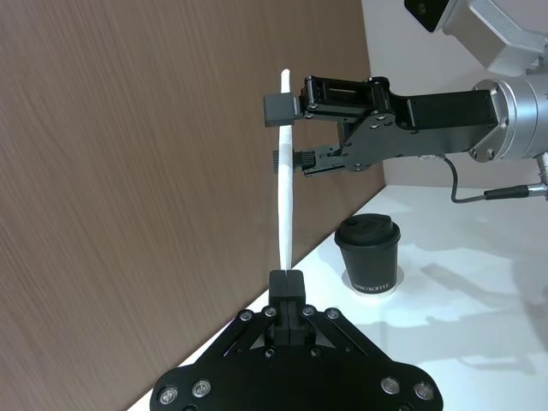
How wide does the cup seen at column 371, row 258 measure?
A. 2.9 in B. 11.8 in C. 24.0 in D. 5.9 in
A

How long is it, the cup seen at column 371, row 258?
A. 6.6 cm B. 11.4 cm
B

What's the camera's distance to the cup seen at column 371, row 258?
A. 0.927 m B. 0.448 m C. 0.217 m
B

